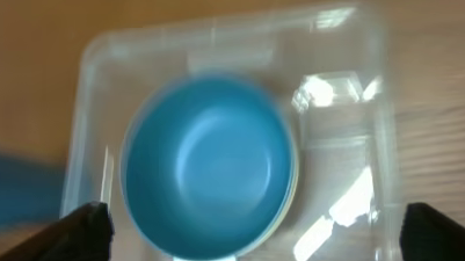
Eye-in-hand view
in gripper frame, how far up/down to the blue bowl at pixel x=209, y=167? 177 mm down
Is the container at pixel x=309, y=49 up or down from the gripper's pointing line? down
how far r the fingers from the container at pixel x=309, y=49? 255 mm
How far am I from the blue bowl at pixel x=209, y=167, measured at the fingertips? 319 mm
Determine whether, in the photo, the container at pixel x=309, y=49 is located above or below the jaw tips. above
